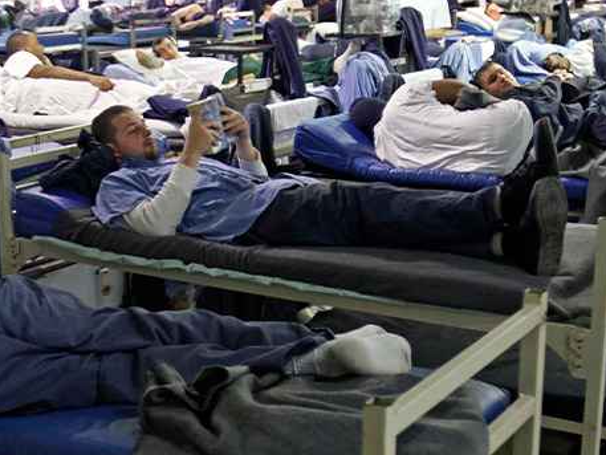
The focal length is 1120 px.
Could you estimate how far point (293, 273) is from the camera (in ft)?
13.3

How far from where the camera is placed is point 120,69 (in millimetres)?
8295

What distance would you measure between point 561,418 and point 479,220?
32.4 inches

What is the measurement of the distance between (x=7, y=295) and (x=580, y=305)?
185cm

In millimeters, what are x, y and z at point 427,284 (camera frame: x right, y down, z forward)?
(415, 193, 3783)

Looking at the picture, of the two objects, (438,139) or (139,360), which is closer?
(139,360)

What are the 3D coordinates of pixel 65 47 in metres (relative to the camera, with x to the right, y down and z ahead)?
(-2.03, -1.54, 9.63)

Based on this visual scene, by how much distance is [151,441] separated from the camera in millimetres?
2305

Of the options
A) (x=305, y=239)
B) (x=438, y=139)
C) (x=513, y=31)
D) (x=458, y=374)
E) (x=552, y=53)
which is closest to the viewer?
(x=458, y=374)

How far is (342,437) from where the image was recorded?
2166 millimetres

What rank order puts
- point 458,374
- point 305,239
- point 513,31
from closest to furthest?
point 458,374
point 305,239
point 513,31

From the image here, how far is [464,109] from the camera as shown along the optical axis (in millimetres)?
6095

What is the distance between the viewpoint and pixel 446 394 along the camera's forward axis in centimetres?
207

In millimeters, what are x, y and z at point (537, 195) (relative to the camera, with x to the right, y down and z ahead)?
(777, -103, 3796)

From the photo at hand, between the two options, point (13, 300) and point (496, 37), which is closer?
point (13, 300)

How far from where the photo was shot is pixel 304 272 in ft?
13.2

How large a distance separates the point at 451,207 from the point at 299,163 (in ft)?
7.01

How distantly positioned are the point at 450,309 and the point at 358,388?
4.42 feet

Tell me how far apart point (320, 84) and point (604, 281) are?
692 cm

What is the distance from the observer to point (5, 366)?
263 cm

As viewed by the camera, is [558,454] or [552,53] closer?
[558,454]

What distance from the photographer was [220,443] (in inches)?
87.5

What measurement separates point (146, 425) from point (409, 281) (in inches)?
64.8
